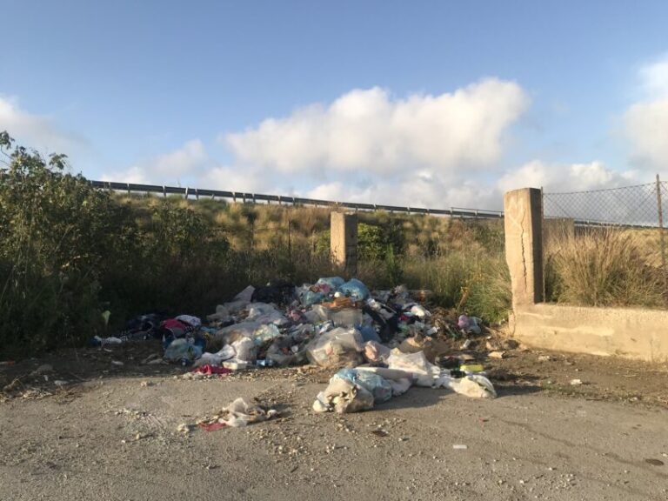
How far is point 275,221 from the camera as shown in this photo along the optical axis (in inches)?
1097

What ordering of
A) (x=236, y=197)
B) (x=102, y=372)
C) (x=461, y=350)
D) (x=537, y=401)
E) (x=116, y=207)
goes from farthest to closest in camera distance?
(x=236, y=197), (x=116, y=207), (x=461, y=350), (x=102, y=372), (x=537, y=401)

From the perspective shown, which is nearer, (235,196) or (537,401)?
(537,401)

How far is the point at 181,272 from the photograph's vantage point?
10.9 m

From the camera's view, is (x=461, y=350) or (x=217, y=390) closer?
(x=217, y=390)

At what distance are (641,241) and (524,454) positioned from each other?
234 inches

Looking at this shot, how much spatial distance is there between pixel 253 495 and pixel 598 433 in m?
3.00

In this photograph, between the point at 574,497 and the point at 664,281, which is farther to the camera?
the point at 664,281

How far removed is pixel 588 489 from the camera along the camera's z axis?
3754mm

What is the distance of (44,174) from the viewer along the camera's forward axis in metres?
9.62

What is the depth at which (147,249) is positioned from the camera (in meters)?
11.1

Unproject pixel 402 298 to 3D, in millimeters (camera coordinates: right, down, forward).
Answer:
(1316, 930, 11023)

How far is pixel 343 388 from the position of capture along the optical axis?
18.0ft

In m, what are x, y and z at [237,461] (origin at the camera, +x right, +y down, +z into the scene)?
(-0.72, 1.56, 4.22)

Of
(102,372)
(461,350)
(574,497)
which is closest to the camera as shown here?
(574,497)

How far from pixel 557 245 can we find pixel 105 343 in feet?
24.1

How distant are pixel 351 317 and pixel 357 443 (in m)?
4.72

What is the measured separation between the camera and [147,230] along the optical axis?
1148cm

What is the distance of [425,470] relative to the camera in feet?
13.3

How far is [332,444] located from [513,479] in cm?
140

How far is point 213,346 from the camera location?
848cm

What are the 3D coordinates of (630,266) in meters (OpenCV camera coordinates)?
(4.47, 0.24, 8.63)

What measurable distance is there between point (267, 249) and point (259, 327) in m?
5.39
